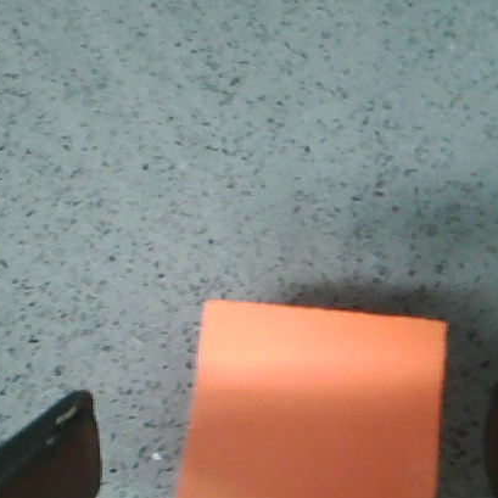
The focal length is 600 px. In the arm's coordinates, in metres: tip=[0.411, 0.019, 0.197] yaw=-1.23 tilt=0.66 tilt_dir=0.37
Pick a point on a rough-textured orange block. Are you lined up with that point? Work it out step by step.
Rough-textured orange block: pixel (309, 468)
Going straight down, the gripper lands at: (308, 436)
Error right in the picture ≈ 0.000 m
Error up in the picture ≈ -0.006 m
Picture right, in the arm's axes = (cos(yaw), sin(yaw)) = (cos(-1.23), sin(-1.23)) = (0.334, -0.942)
Picture up, in the arm's axes = (-sin(yaw), cos(yaw)) = (0.942, 0.334)
Move = error right * picture right + error up * picture up = 0.000 * (0.334, -0.942) + (-0.006) * (0.942, 0.334) = (-0.006, -0.002) m
Goal = tip + move = (0.411, 0.019) + (-0.006, -0.002) = (0.405, 0.017) m
Distance to move = sqrt((-0.006)^2 + (-0.002)^2) = 0.006 m
Lined up (within 0.02 m)? 0.006 < 0.02, so yes
